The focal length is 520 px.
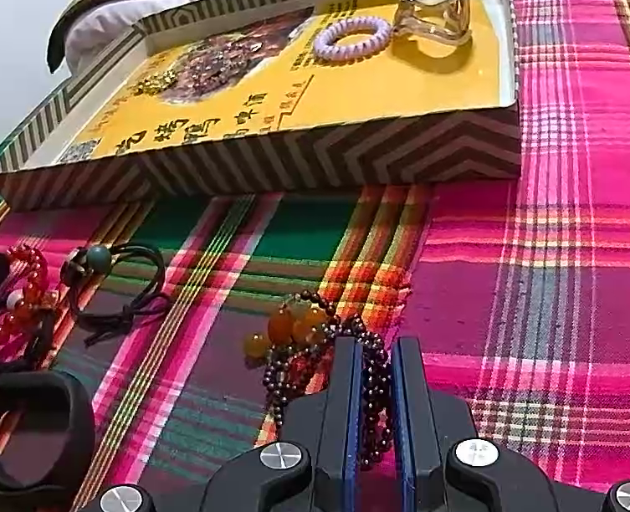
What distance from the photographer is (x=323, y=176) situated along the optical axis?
0.715 feet

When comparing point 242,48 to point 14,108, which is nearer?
point 242,48

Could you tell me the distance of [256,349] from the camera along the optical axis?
0.174 meters

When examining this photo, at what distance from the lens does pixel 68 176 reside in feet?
0.860

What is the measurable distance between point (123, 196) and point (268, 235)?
100 mm

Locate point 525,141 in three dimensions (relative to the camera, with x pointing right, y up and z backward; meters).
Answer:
(0.092, 0.050, -0.210)

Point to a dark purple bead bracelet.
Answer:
[317,358]

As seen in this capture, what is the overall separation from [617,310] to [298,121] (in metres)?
0.185

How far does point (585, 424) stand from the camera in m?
0.123

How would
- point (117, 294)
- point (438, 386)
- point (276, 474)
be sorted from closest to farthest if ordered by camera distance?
point (276, 474), point (438, 386), point (117, 294)

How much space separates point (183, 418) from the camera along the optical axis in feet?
0.549

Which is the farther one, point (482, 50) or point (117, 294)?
point (482, 50)

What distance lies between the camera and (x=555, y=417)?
0.420 ft

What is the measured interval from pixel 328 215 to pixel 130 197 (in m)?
0.118

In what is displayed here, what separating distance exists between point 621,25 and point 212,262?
0.277m

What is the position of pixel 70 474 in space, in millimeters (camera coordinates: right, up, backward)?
(-87, -77, -154)

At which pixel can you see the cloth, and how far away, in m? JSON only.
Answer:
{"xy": [627, 248], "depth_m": 0.156}

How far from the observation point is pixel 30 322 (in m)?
0.218

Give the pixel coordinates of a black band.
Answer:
[33, 437]

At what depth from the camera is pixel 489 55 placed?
0.861 ft
